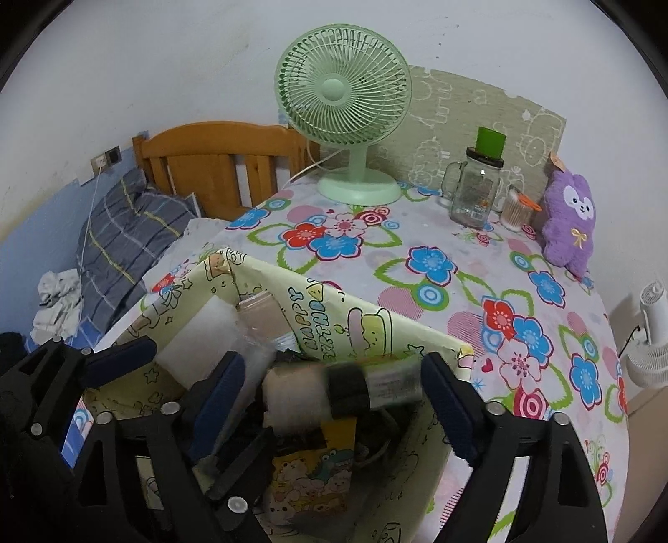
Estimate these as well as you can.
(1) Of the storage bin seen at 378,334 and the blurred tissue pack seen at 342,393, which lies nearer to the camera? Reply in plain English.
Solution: That's the blurred tissue pack.
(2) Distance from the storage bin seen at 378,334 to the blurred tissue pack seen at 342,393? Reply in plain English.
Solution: 0.049 m
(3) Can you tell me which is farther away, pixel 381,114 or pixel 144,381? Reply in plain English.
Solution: My answer is pixel 381,114.
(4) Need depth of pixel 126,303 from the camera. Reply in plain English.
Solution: Depth: 0.602 m.
